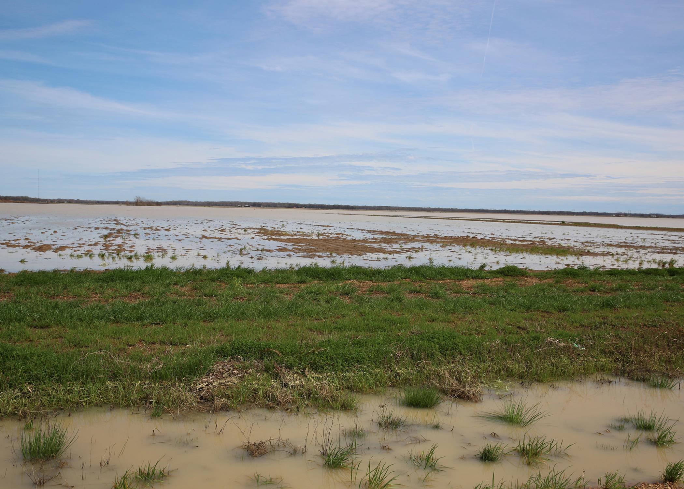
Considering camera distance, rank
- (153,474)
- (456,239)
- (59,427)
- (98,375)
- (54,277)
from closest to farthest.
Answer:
(153,474) < (59,427) < (98,375) < (54,277) < (456,239)

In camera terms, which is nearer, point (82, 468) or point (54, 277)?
point (82, 468)

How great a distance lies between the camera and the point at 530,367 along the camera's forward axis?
729cm

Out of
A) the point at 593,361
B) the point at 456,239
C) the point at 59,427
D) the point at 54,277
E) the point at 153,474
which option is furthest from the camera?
the point at 456,239

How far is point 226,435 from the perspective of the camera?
512cm

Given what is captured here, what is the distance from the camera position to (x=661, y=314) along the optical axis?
10.5 metres

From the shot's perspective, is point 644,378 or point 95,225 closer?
point 644,378

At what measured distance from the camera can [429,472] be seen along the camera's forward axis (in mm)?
4469

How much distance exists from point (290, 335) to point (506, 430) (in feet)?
12.8

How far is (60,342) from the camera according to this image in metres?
7.37

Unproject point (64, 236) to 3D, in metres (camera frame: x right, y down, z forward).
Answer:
(-18.41, -0.55, 29.92)

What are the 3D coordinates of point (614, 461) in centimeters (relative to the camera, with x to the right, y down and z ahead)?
(290, 231, 479)

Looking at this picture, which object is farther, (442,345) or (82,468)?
(442,345)

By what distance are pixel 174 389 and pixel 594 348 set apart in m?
7.03

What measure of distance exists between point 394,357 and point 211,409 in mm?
2944

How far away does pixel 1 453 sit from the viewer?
14.7 ft

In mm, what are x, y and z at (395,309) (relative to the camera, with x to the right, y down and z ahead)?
(1228, 1506, 10383)

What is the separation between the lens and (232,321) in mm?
8828

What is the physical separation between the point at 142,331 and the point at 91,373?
1885 millimetres

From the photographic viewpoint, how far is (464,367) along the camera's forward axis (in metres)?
6.96

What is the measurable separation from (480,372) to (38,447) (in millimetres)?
5740

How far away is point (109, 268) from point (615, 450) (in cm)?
1675

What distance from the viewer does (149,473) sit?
167 inches
